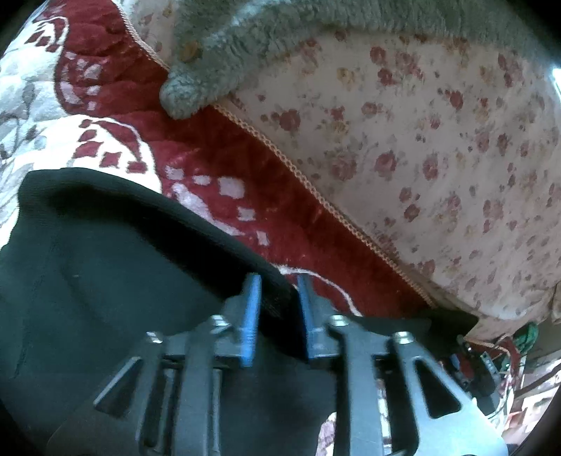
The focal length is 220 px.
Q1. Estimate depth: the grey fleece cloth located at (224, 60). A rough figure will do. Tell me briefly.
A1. It's about 155 millimeters away.

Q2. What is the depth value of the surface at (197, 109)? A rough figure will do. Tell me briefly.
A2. The camera is 192 millimeters from the surface at (197, 109).

